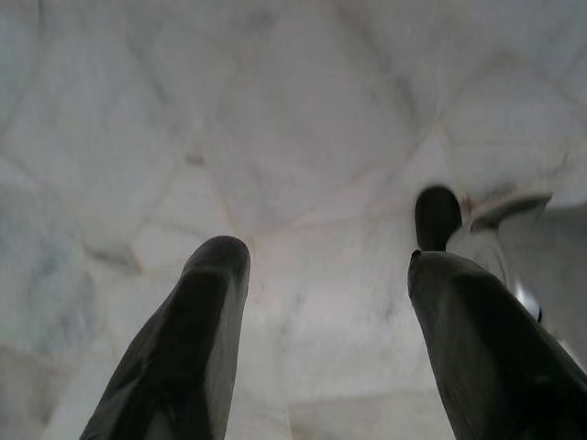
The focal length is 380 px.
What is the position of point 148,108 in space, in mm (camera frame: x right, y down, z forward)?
(-257, -189, 647)

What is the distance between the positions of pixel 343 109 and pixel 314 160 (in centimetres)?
9.5

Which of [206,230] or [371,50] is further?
[206,230]

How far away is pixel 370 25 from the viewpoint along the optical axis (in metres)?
0.59

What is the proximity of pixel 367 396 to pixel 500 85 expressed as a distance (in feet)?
1.84

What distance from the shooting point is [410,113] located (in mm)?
598

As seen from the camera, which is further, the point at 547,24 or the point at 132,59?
the point at 132,59

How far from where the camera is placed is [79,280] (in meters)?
0.70

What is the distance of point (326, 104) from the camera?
2.006 feet

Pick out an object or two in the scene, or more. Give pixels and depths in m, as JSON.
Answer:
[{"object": "pale tiled floor", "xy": [274, 120], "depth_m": 0.625}]

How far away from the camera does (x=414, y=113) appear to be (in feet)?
1.96

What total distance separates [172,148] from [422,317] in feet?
2.05

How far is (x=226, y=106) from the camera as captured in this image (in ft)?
2.07

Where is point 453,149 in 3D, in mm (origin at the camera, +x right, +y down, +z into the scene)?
(251, -108, 597)

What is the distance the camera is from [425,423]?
2.135ft

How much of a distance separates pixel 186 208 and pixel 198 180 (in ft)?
0.18

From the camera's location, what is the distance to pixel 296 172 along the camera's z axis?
0.63m
